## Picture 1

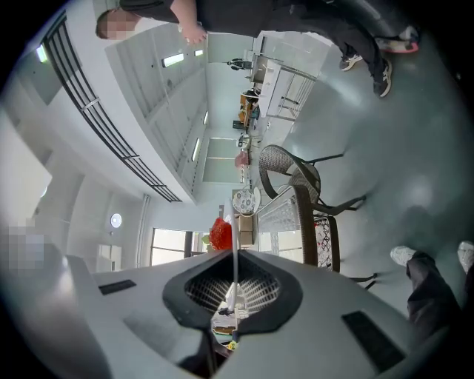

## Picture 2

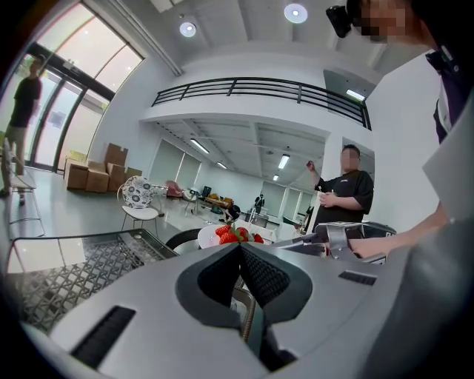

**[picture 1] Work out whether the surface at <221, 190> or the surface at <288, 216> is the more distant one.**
the surface at <221, 190>

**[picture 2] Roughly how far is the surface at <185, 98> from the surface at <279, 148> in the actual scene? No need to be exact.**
9 feet

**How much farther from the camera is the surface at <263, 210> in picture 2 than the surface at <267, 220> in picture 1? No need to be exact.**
13 feet

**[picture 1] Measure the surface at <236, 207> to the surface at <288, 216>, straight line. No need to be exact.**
4 feet

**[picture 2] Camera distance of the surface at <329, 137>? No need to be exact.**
4 feet

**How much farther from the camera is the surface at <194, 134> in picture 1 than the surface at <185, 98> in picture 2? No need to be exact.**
5 feet

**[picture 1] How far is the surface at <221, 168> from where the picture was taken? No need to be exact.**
16 feet

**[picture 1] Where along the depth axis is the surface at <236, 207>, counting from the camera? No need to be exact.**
6 feet

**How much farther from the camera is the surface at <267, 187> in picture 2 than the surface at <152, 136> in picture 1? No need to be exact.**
11 feet

